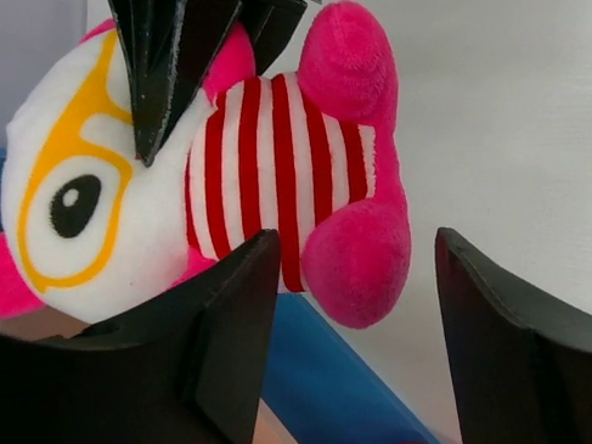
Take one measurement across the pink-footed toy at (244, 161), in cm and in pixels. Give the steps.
Physical size ≈ 15.5 cm
Opposite edges: (8, 156), (399, 165)
Apparent size = sqrt((399 - 8)^2 + (165 - 156)^2) = 391 px
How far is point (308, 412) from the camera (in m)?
0.467
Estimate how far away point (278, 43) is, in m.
0.205
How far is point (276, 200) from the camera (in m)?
0.170
